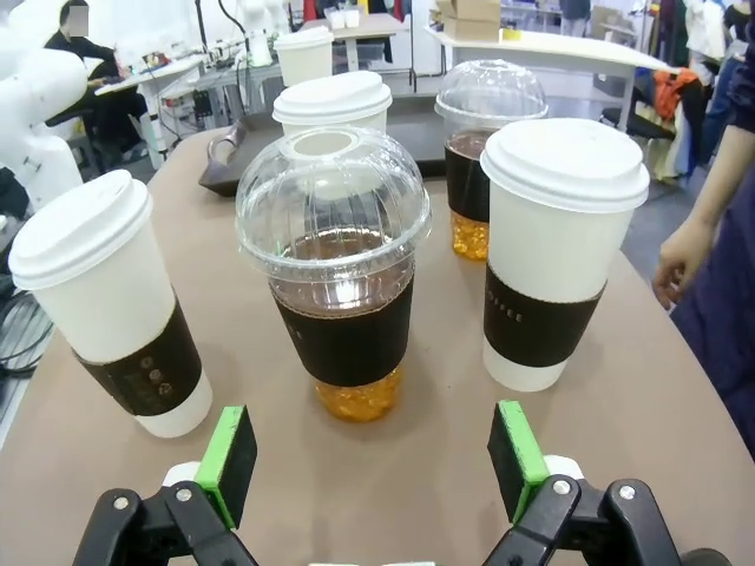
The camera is 24.2 centimeters above the tabletop.
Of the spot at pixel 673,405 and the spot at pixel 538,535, the spot at pixel 538,535 is higher.
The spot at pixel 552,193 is 15.7 centimeters above the tabletop.
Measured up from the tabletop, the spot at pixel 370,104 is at 15.9 centimeters.
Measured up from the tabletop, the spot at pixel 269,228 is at 15.4 centimeters.
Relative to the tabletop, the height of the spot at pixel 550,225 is 13.9 centimeters.
